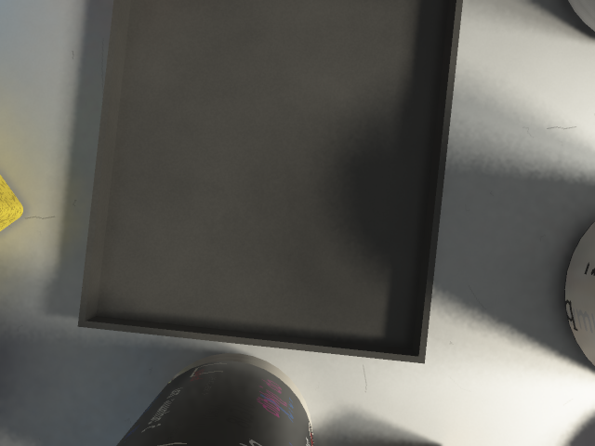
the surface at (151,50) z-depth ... 24.5 cm
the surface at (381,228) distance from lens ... 24.5 cm
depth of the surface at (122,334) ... 24.7 cm
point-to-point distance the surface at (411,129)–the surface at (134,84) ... 10.2 cm
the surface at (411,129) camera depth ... 24.5 cm
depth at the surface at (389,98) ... 24.5 cm
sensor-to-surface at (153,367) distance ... 24.7 cm
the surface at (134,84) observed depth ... 24.5 cm
